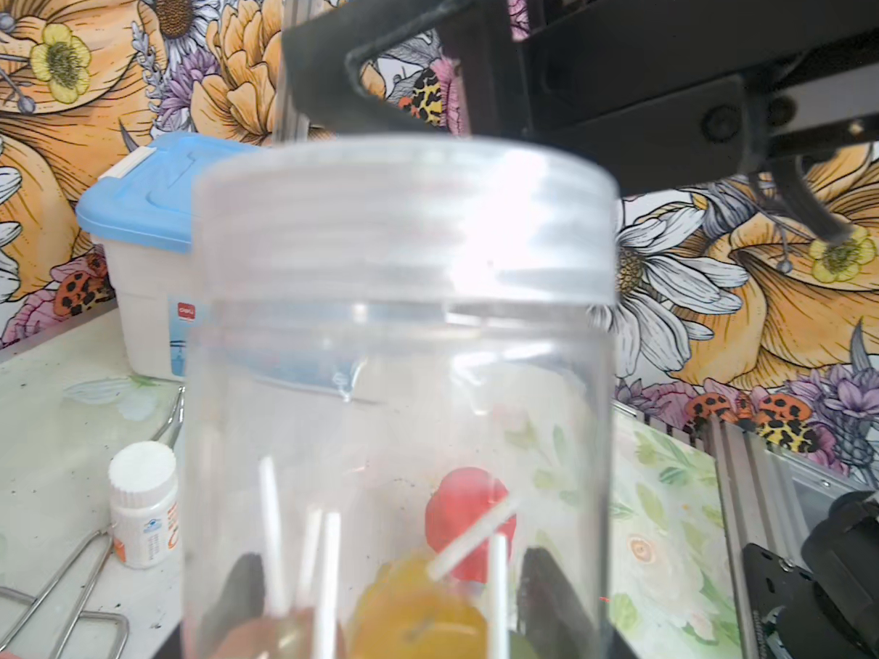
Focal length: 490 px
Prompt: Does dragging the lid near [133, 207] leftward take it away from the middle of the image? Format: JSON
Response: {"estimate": "yes"}

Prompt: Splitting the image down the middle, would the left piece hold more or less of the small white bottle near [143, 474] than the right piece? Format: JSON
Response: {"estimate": "more"}

